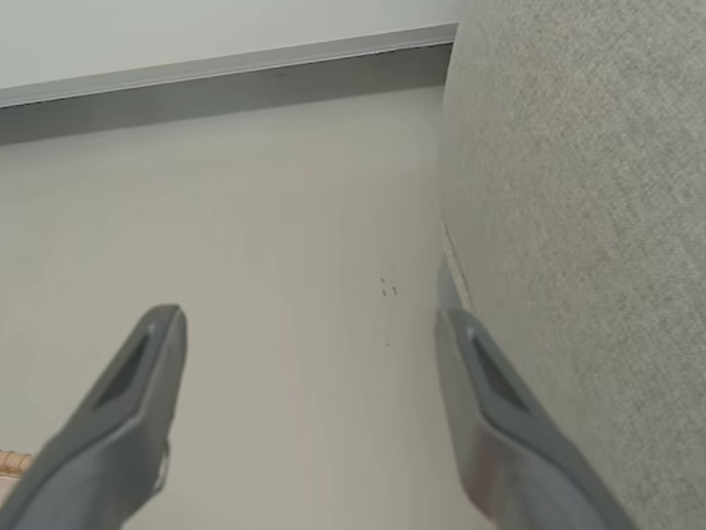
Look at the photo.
Which is at less depth: pixel <453, 189> or pixel <312, 226>?
pixel <453, 189>

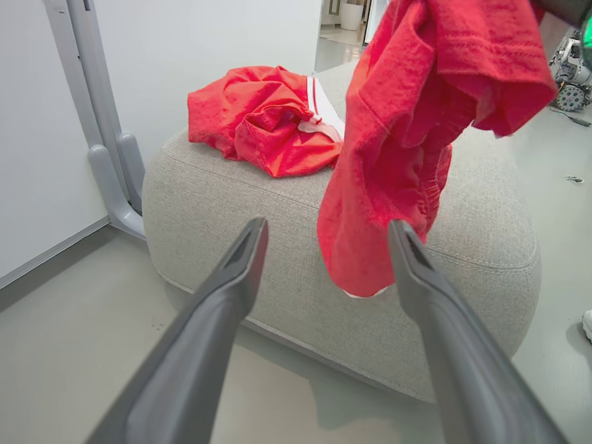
Which is at less depth: pixel <92, 370> or pixel <136, 248>?
pixel <92, 370>

